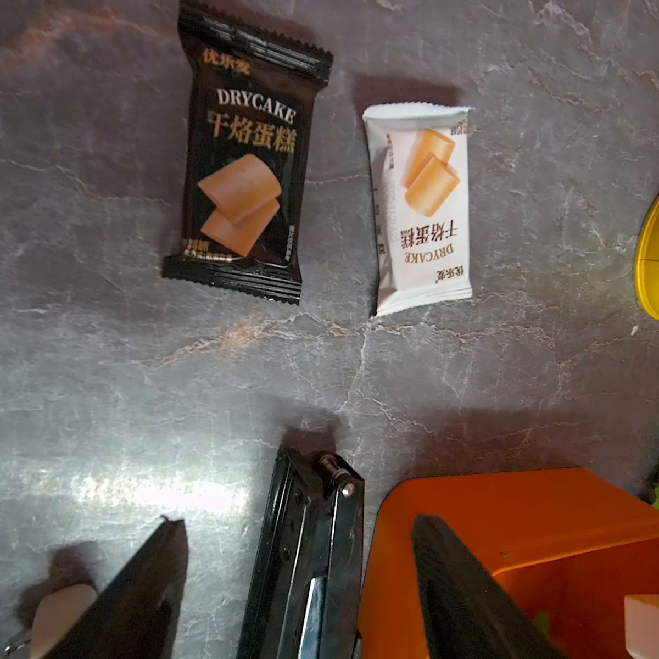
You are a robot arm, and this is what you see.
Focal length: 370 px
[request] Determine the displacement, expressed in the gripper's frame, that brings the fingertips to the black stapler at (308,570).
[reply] right: 0.3 centimeters, down: 7.3 centimeters, forward: 3.7 centimeters
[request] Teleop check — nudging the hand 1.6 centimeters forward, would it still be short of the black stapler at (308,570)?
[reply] yes
